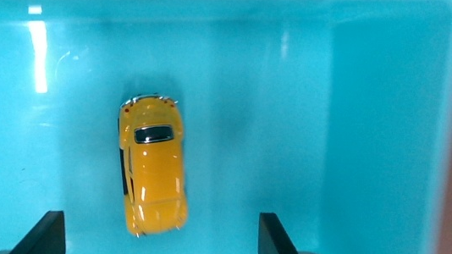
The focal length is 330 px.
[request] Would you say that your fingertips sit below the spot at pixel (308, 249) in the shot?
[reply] No.
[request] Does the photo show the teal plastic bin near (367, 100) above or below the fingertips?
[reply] In the photo, the teal plastic bin near (367, 100) is above the fingertips.
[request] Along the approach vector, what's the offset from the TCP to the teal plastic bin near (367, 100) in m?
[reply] 0.082 m.
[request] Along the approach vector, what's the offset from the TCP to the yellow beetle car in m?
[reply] 0.049 m.
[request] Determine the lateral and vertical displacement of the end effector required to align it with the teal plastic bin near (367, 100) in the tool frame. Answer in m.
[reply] To center the teal plastic bin near (367, 100) on the tool axis, the gripper moves 0.146 m to the right and 0.051 m up.
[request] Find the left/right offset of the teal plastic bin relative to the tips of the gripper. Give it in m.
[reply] My estimate is 0.146 m to the right.
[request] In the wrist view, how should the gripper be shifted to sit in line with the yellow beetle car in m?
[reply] Slide 0.010 m to the left and 0.007 m up.
